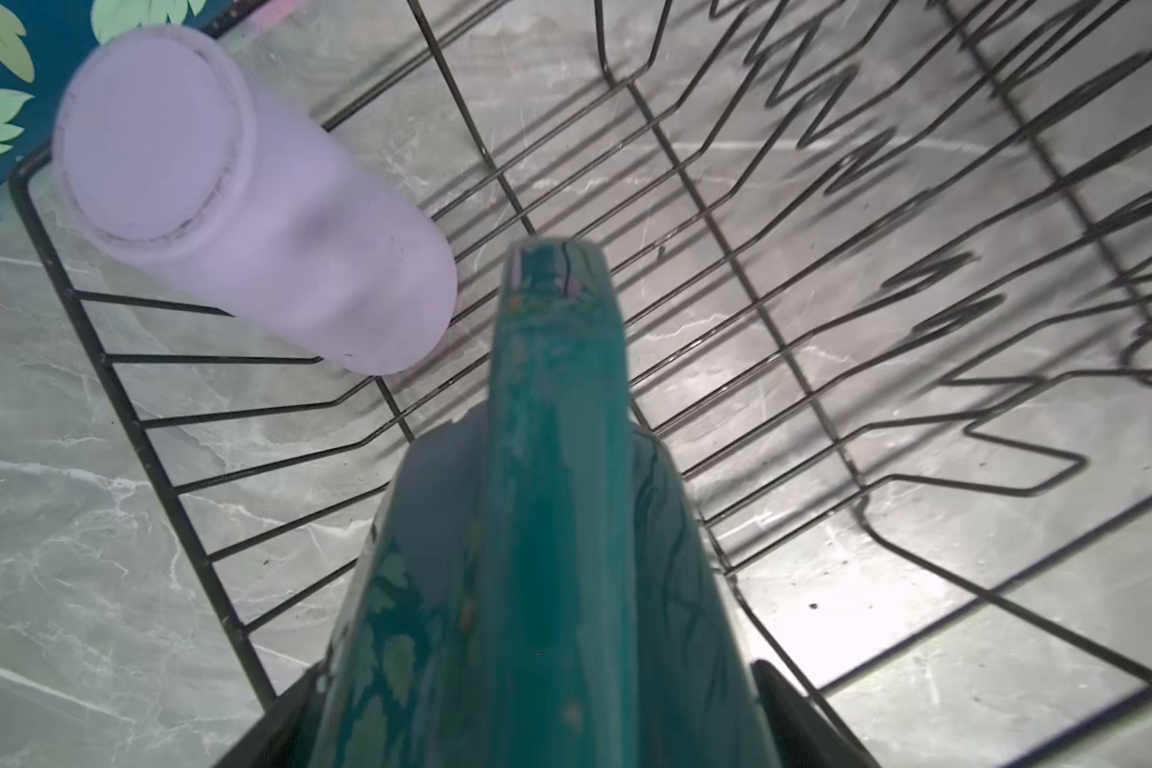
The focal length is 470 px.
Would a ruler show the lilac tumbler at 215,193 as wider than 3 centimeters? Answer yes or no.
Yes
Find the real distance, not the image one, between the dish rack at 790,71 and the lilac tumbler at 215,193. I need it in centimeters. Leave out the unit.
28.5
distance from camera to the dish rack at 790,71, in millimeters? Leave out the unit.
254
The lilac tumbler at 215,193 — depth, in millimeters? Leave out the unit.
121
